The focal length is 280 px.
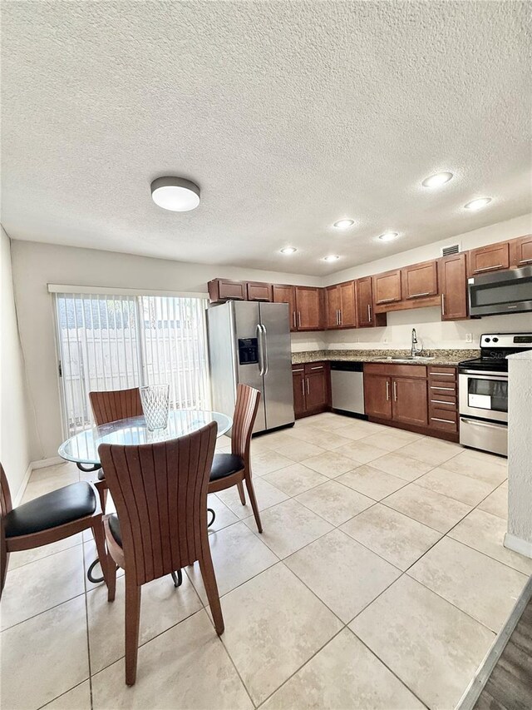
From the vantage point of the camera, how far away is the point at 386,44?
1.17 m

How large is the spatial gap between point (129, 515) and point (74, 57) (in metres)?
1.84

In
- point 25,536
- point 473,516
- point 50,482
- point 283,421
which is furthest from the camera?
point 283,421

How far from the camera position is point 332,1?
101 cm

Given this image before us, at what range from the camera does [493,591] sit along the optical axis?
4.65ft

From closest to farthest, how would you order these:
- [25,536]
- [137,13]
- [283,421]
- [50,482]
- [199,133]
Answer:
[137,13]
[25,536]
[199,133]
[50,482]
[283,421]

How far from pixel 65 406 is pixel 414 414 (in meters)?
4.28

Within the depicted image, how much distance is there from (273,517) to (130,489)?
1.38 meters

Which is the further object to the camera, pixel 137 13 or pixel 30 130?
pixel 30 130

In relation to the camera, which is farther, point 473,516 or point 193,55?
point 473,516

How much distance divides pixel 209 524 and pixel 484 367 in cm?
303

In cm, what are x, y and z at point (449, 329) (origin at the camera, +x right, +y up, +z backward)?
(244, 34, -378)

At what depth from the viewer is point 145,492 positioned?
1083mm

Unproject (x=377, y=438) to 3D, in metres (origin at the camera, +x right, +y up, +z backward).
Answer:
(1.42, -1.06, -3.61)

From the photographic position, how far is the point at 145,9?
3.28 ft

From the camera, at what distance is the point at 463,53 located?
1216 millimetres

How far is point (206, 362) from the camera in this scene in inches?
168

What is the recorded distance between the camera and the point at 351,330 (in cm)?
513

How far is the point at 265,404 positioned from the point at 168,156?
302 centimetres

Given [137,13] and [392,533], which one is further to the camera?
[392,533]

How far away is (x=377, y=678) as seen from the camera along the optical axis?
1076 mm

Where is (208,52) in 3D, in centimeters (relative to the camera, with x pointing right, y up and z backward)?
(-24, 124, -116)

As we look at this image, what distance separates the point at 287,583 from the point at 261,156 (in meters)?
2.54
